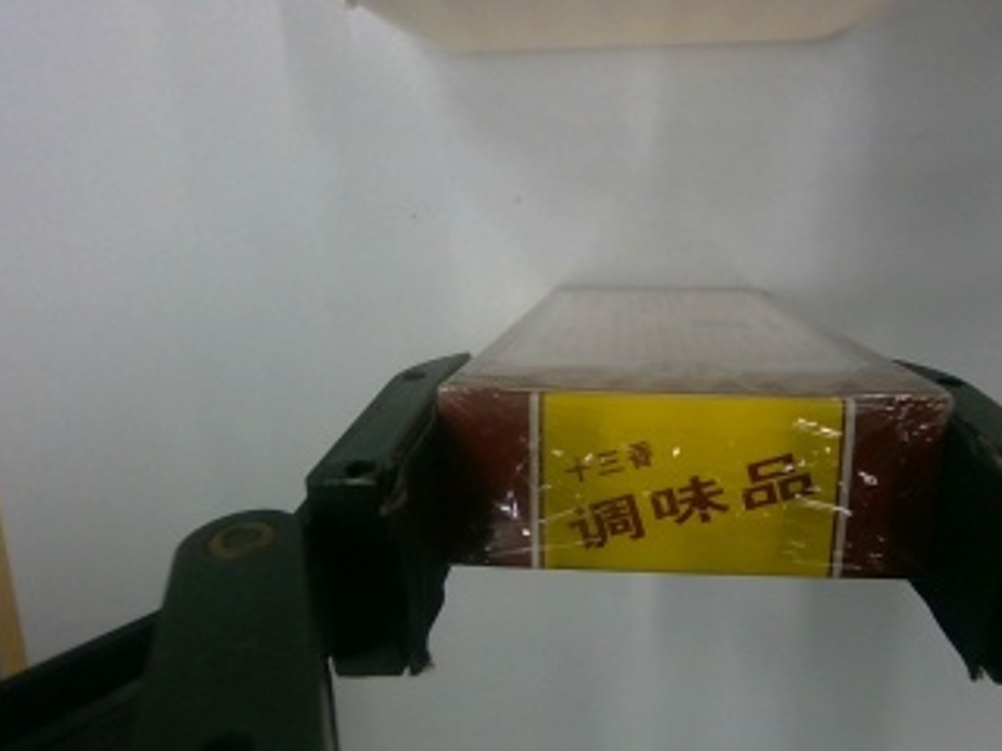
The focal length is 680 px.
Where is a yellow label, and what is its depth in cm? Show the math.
Position in the image: (690, 480)
Edge pixels: (539, 480), (837, 487)
Size in the image = sqrt((837 - 539)^2 + (487 - 480)^2) = 298 px
Physical size ≈ 3.4 cm
Distance = focal length * physical size / size in the image = 680 * 3.4 / 298 = 7.8 cm
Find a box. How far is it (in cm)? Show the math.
Position in the image: (684, 436)
Edge pixels: (438, 423), (936, 439)
Size in the image = sqrt((936 - 438)^2 + (439 - 423)^2) = 498 px
Physical size ≈ 5.8 cm
Distance = focal length * physical size / size in the image = 680 * 5.8 / 498 = 7.9 cm
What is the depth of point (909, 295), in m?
0.20
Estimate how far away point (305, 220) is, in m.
0.20
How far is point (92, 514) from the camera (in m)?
0.22
